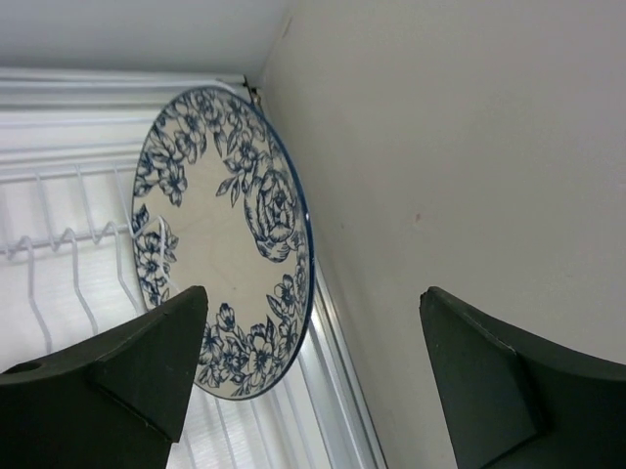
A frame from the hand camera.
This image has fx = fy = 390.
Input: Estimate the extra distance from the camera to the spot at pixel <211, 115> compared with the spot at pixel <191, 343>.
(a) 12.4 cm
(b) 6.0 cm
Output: (a) 12.4 cm
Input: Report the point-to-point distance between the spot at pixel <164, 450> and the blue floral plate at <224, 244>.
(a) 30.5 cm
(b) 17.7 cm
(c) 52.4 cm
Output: (b) 17.7 cm
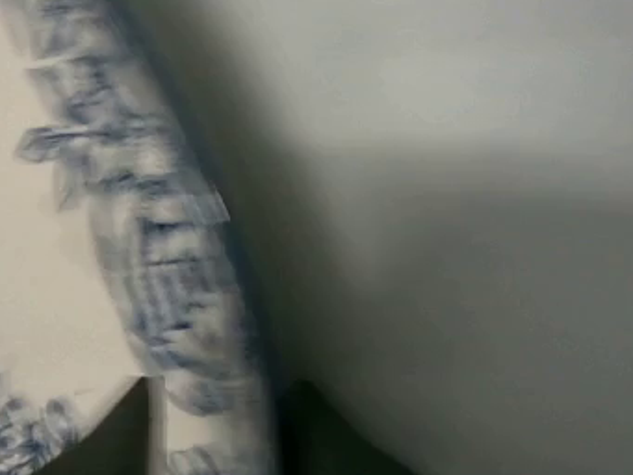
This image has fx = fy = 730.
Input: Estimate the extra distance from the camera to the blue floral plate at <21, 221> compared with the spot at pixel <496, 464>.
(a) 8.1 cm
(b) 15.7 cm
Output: (a) 8.1 cm
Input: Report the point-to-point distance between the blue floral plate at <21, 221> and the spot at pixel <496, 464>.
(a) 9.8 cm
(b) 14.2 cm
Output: (b) 14.2 cm
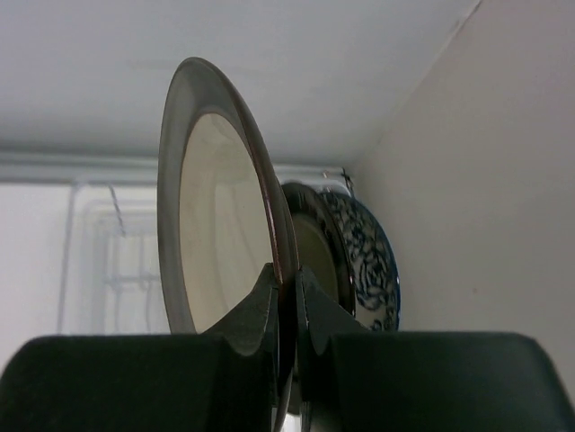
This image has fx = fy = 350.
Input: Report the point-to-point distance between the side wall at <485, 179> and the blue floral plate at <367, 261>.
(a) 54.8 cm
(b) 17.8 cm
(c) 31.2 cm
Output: (b) 17.8 cm
